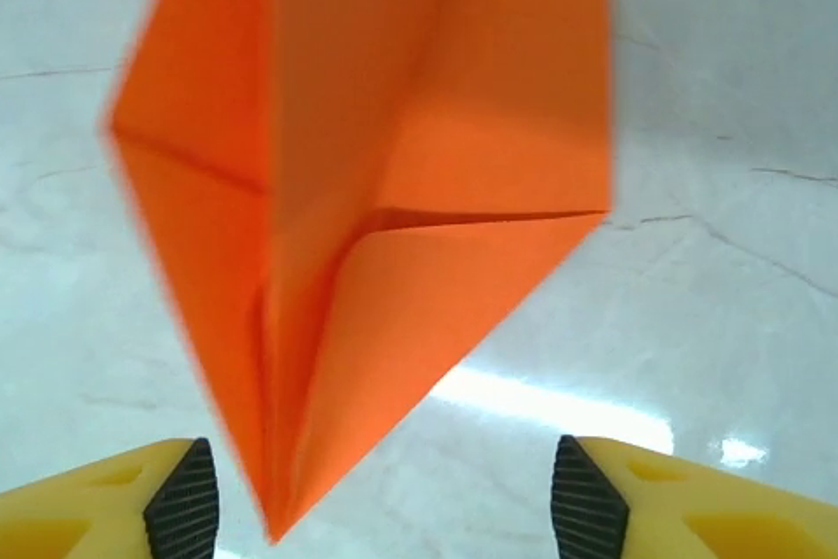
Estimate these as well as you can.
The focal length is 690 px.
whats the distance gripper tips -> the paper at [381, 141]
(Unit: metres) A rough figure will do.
0.08 metres

